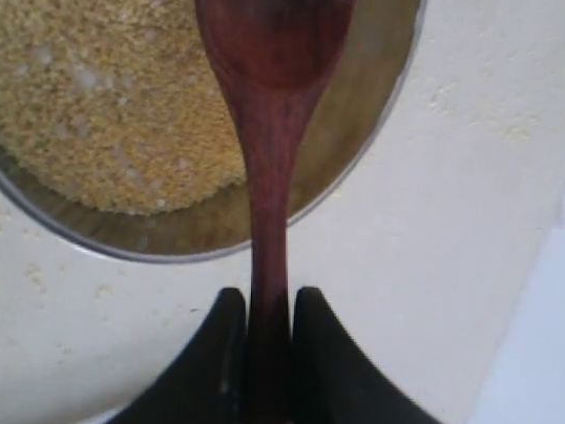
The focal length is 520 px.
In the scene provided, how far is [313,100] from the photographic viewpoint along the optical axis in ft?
0.367

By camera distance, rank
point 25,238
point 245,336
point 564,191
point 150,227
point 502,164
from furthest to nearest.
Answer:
point 564,191
point 502,164
point 25,238
point 150,227
point 245,336

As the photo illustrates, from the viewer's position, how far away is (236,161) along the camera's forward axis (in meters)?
0.174

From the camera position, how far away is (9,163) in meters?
0.118

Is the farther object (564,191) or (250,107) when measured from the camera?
(564,191)

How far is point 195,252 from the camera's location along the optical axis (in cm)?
15.2

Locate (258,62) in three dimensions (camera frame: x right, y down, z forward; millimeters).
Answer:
(-5, -31, 107)

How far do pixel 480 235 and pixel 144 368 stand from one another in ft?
0.870

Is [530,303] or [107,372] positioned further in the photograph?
[530,303]

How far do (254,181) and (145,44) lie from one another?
0.189 feet

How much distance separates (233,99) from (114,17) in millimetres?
45

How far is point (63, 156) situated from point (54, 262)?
0.076m

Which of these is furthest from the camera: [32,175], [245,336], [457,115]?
[457,115]

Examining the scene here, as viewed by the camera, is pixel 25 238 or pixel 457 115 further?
pixel 457 115

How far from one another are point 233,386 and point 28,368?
0.499ft

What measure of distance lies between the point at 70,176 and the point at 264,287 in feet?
0.212

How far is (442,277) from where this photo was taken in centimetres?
38.5

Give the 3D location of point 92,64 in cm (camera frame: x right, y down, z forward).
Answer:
(-4.7, -3.7, 12.8)

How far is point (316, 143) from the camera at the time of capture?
0.600 feet

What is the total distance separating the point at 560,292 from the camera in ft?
1.516

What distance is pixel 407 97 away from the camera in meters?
0.276

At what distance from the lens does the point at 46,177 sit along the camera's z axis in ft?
0.427

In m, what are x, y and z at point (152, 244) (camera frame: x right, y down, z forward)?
(-0.036, 0.009, 0.145)
